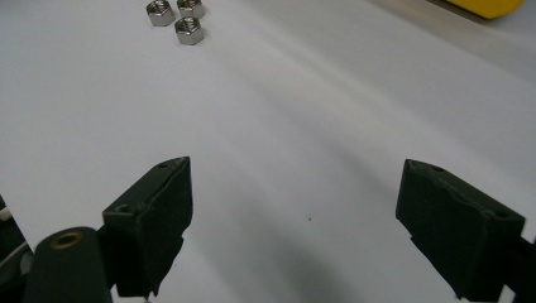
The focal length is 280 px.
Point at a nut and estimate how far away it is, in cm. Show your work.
Location: (188, 29)
Opposite edges: (184, 18), (193, 44)
Apparent size = √((193 − 184)² + (44 − 18)²) = 28 px
Physical size ≈ 2.3 cm
Depth = focal length × physical size ÷ apparent size = 280 × 2.3 ÷ 28 = 23.0 cm
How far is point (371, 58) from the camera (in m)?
0.214
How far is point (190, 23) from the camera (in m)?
0.230
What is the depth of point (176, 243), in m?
0.081
